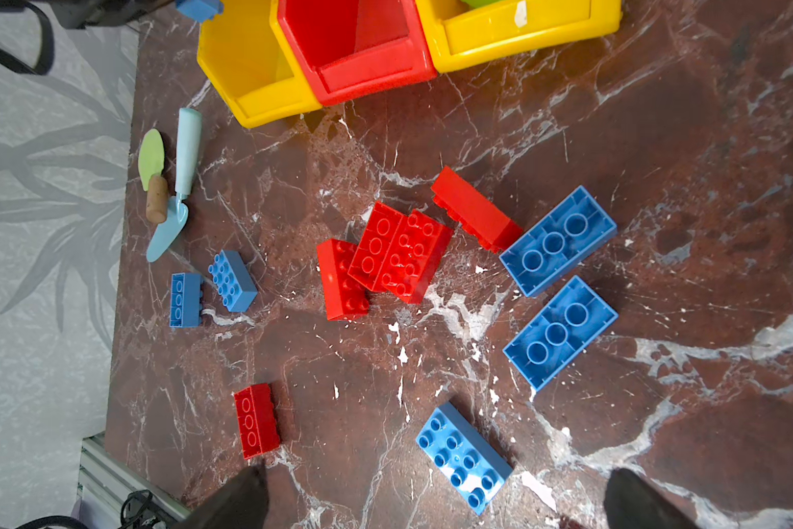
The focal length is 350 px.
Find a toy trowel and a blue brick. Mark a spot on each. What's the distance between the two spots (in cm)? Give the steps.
Toy trowel: at (190, 118), depth ≈ 43.8 cm
Blue brick: at (574, 229), depth ≈ 21.5 cm
Difference in the image plane ≈ 42.8 cm
Depth difference = 43.8 − 21.5 = 22.3 cm
Distance = √(difference in the image plane² + depth difference²) = √(42.8² + 22.3²) = 48.3 cm
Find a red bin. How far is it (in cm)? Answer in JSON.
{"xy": [350, 20], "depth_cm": 32.6}
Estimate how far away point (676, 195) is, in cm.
20.3
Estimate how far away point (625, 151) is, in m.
0.217
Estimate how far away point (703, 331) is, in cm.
19.2
